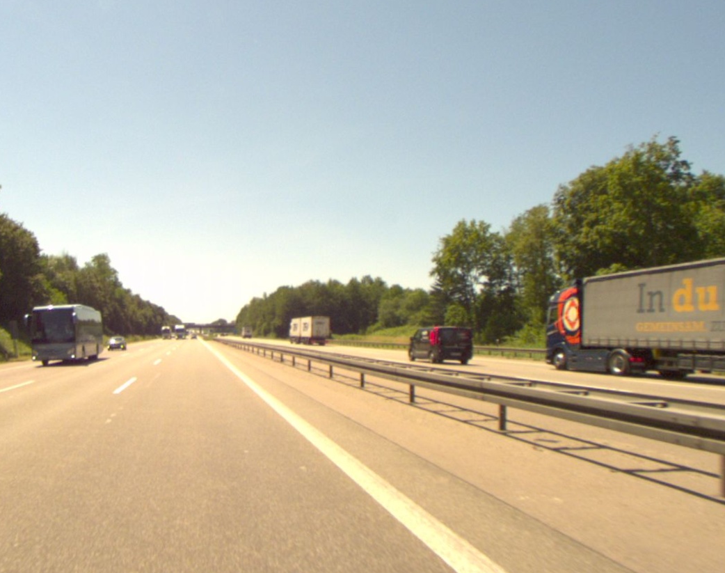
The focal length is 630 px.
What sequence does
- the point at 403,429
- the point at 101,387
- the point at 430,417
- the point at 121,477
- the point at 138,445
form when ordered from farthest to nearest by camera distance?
the point at 101,387, the point at 430,417, the point at 403,429, the point at 138,445, the point at 121,477

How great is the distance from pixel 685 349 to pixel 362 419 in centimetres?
1639

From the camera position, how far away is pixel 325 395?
16270mm

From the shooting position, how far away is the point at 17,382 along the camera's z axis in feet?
68.1

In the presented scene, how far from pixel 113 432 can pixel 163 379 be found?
11.8m

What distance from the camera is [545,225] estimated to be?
273 ft

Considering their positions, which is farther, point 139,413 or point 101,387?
point 101,387

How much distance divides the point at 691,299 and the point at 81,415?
20.3m

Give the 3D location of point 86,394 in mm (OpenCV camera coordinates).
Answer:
(-7882, 3016, 16427)

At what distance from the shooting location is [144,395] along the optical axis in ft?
52.7

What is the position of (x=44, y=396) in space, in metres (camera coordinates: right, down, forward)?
(-8.99, 3.05, 16.03)

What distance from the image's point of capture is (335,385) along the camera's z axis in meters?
19.1

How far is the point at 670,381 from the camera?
25.5m

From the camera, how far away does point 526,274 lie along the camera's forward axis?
286ft

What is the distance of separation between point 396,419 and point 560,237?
68283 millimetres

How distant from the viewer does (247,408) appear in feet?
44.2

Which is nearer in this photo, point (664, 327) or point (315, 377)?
point (315, 377)

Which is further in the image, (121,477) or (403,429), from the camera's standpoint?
(403,429)

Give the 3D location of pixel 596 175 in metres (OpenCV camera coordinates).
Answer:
(22.37, -11.09, 77.25)

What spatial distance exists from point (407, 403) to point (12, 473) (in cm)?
940

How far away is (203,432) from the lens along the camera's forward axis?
33.0 ft

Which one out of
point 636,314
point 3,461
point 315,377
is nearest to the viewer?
point 3,461

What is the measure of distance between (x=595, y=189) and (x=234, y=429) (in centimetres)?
7149
